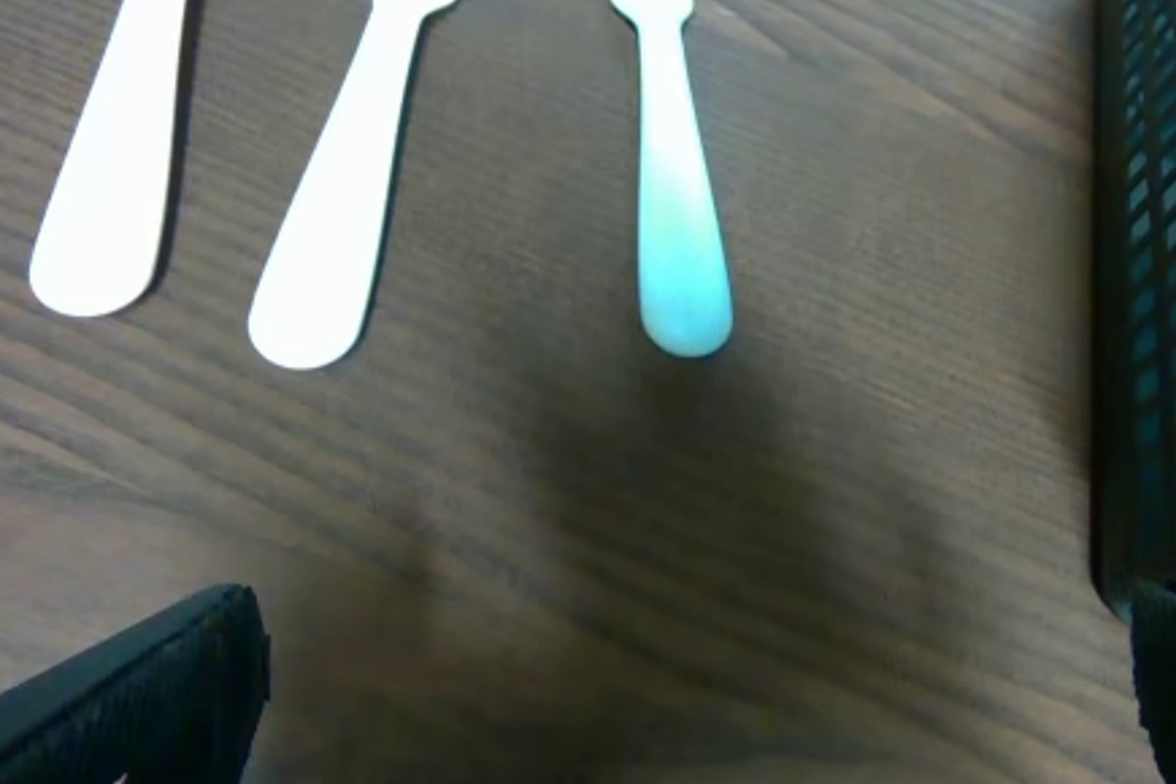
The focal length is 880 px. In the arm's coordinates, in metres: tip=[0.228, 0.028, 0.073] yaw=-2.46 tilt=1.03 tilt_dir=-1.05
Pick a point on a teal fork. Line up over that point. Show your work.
Teal fork: at (666, 120)
Spot straight below the gripper: (593, 718)
Offset right in the image ≈ 0.007 m
Offset up in the image ≈ 0.151 m
Image right, in the arm's axes = (cos(yaw), sin(yaw)) = (cos(-2.46), sin(-2.46)) = (-0.777, -0.630)
Image up, in the arm's axes = (-sin(yaw), cos(yaw)) = (0.630, -0.777)
Move = offset right × image right + offset up × image up = 0.007 × (-0.777, -0.630) + 0.151 × (0.630, -0.777) = (0.090, -0.122) m
Goal = tip + move = (0.228, 0.028) + (0.090, -0.122) = (0.318, -0.094) m
Distance to move = √(0.090² + (-0.122)²) = 0.152 m
Lined up before moving (within 0.02 m)? 0.152 ≥ 0.02, so no
